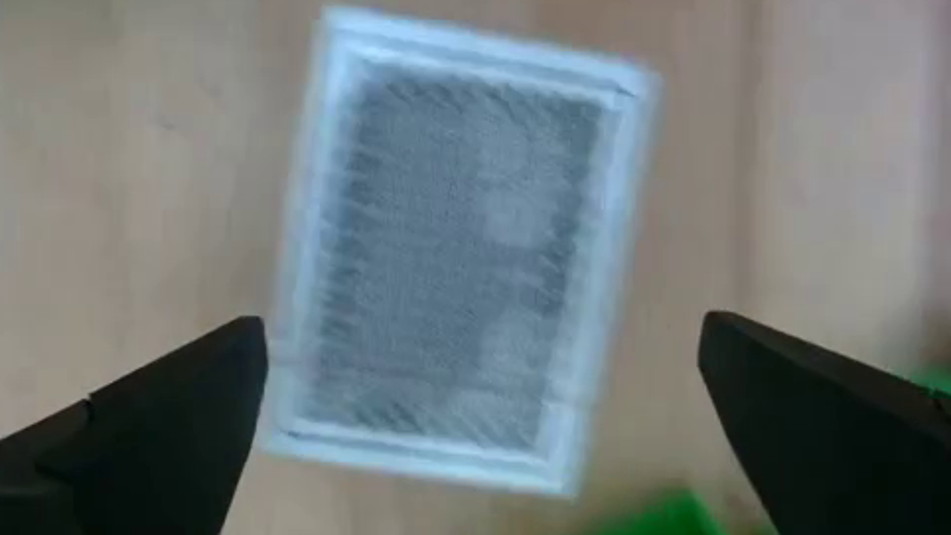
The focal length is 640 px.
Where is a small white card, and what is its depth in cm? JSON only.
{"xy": [460, 249], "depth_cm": 14.9}
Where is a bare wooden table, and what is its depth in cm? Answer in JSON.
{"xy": [20, 158], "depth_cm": 14.1}
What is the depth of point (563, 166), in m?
0.15
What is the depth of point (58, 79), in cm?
14.0
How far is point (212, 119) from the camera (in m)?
0.14
